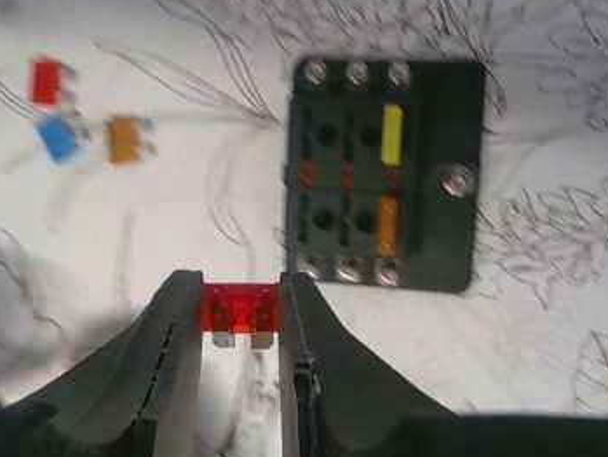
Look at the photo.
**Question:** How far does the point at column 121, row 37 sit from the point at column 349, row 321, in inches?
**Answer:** 5.8

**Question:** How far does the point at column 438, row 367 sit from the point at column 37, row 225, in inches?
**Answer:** 7.1

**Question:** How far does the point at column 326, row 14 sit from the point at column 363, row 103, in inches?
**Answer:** 1.7

